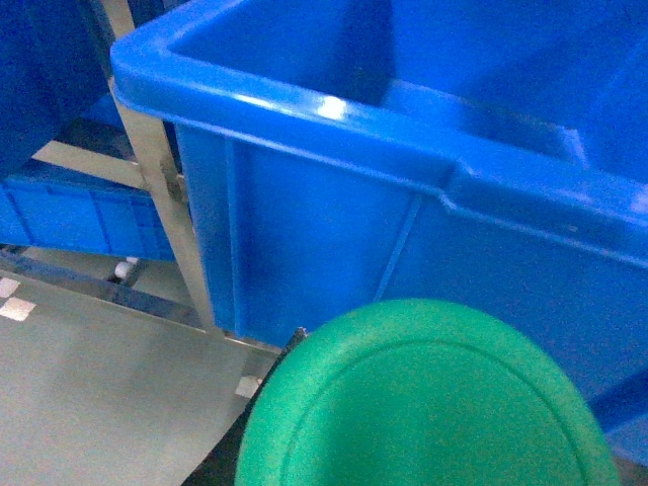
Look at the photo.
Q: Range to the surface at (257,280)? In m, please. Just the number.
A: 0.208
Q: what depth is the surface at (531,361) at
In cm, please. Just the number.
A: 8.4
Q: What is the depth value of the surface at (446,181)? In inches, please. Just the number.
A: 5.0
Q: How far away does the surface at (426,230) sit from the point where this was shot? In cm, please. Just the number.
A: 15.0
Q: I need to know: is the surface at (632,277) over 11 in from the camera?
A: No.
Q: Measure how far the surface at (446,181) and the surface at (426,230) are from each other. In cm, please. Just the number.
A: 2.7
